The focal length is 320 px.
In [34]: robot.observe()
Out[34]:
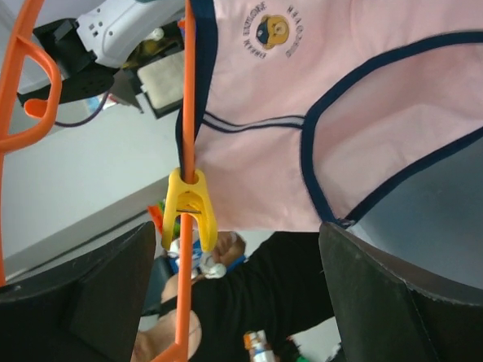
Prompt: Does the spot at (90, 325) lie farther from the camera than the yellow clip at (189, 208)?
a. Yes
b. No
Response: b

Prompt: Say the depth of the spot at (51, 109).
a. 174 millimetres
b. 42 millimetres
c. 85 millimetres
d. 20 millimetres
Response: a

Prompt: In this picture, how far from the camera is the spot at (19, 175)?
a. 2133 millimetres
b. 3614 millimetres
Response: a

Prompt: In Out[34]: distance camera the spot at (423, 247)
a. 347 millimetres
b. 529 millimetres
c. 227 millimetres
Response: b

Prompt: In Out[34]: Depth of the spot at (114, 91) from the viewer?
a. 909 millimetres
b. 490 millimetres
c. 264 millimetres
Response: a

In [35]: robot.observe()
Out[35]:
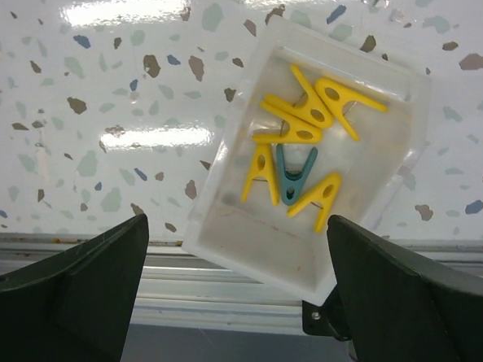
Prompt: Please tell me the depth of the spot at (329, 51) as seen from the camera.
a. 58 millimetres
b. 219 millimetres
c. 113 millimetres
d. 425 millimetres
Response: b

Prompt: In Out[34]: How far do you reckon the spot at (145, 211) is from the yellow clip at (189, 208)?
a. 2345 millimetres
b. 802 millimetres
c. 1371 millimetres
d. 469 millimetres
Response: a

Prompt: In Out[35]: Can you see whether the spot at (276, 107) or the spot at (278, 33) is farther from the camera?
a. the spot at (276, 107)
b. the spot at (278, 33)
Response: a

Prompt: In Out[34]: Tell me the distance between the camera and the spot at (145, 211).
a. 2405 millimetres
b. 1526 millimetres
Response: a

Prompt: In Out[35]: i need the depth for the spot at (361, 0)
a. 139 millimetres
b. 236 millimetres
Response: b

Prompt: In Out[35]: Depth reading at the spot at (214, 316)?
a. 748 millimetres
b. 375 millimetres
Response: b

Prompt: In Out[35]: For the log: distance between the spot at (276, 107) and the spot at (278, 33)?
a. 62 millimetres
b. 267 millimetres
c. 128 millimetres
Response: a

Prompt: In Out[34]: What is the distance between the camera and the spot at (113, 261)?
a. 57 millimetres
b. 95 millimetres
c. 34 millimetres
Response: b

